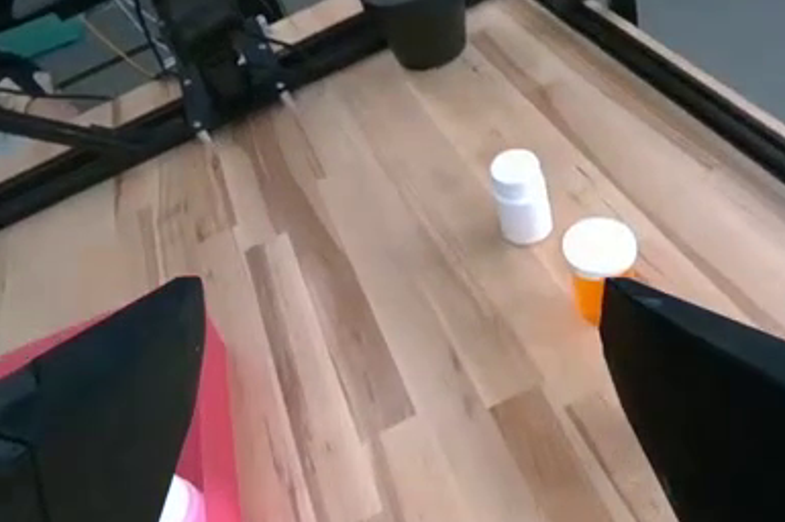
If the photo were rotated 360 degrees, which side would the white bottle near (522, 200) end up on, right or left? right
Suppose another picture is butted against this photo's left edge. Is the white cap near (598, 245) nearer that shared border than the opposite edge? no
